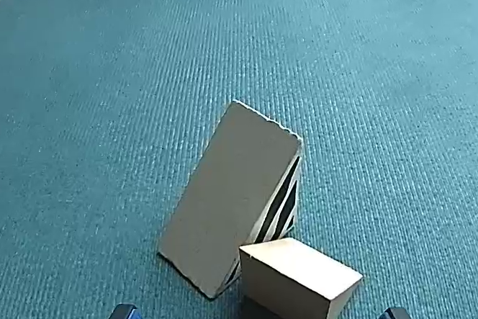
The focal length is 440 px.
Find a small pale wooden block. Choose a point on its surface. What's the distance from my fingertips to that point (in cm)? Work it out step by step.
Where the fingertips would meet: at (255, 309), depth ≈ 13.1 cm
Small pale wooden block: at (286, 275), depth ≈ 11.6 cm
Ahead = object depth - fingertip depth = 11.6 - 13.1 = -1.5 cm
Right of the fingertips ≈ 0.8 cm
Down from the fingertips ≈ -1.3 cm
Total distance = √(ahead² + right² + down²) = √((-1.5)² + 0.8² + (-1.3)²) = 2.1 cm
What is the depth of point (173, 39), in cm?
24.5
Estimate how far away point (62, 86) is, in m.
0.221
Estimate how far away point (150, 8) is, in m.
0.274
